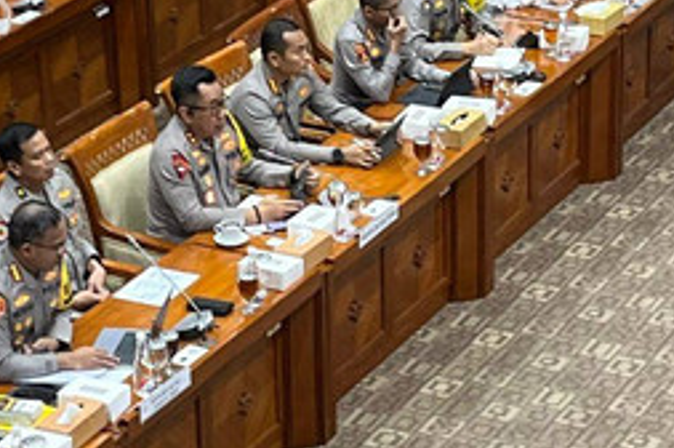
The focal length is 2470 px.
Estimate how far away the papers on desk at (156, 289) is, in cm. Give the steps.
Opposite edges: (112, 298), (199, 275)
Physical size ≈ 30.5 cm
Size in the image = √((199 − 112)² + (298 − 275)²) = 90 px
Distance = focal length × physical size ÷ size in the image = 2470 × 30.5 ÷ 90 = 837.1 cm
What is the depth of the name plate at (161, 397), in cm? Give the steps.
Opposite edges: (138, 412), (191, 370)
Physical size ≈ 21.1 cm
Size in the image = √((191 − 138)² + (412 − 370)²) = 68 px
Distance = focal length × physical size ÷ size in the image = 2470 × 21.1 ÷ 68 = 766.4 cm
